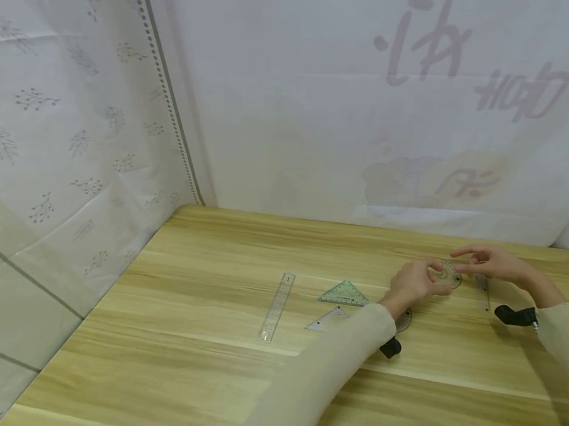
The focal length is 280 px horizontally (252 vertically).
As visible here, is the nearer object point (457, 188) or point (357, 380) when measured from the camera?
point (357, 380)

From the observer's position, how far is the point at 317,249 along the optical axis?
63.6 centimetres

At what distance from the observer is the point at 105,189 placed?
0.528 m

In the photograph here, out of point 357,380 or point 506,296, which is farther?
point 506,296

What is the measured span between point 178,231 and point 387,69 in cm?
57.6

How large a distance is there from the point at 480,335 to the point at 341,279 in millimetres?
274

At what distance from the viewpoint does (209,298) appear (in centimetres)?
55.4

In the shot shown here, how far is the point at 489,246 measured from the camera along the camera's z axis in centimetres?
53.5

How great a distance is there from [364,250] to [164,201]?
0.489 metres

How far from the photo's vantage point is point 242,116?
523mm

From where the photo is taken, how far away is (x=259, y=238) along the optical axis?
2.195ft

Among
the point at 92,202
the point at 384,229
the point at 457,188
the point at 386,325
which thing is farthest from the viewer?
the point at 384,229

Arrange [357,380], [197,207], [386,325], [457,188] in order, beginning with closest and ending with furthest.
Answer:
[386,325] < [357,380] < [457,188] < [197,207]

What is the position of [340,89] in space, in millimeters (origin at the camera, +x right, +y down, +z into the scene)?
(93, -229, 455)

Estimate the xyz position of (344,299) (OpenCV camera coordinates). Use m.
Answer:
(0.121, 0.191, 0.542)

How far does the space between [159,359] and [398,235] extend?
0.552 m

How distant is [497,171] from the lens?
1.748 ft

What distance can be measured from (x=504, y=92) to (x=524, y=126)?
0.277 feet

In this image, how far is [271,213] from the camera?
70.9 centimetres

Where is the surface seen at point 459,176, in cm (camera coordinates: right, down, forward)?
(36.7, -8.6, 55.1)

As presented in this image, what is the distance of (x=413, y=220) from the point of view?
0.641 meters

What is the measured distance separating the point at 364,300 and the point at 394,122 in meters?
0.382
